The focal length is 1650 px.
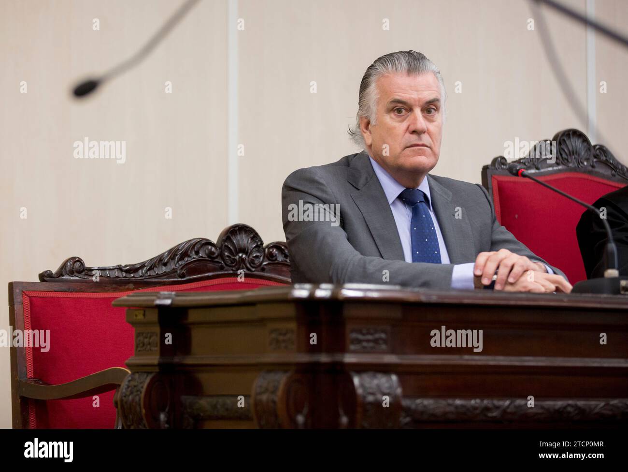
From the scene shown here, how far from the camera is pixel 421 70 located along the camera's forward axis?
4980 mm

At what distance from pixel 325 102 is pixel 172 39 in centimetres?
78

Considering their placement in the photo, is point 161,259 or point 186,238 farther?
point 186,238

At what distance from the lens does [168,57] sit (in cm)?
695

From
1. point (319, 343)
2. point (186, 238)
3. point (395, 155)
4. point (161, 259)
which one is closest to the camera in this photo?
point (319, 343)

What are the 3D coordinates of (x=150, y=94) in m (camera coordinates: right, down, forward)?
(-0.68, -0.59, 6.87)

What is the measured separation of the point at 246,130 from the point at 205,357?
400 cm

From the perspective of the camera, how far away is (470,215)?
5.17 m

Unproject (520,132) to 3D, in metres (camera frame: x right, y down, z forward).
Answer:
(1.01, -0.51, 8.08)

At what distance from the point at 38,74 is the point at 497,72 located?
247cm

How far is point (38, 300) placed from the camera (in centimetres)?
535

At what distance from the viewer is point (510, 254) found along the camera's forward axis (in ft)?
12.3

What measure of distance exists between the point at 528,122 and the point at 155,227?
2.22 metres

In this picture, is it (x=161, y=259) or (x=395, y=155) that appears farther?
(x=161, y=259)

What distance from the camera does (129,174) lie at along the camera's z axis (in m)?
6.75

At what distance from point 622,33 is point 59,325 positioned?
420cm

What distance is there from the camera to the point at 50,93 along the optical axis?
21.7 ft

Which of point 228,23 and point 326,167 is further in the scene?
point 228,23

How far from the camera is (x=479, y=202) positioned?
17.4ft

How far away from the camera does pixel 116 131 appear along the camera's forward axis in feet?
22.1

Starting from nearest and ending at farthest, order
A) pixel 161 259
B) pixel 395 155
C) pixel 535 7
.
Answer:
pixel 395 155 < pixel 161 259 < pixel 535 7

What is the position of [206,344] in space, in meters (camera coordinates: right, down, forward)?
(-0.20, 0.21, 3.14)

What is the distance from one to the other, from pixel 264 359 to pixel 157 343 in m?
0.57
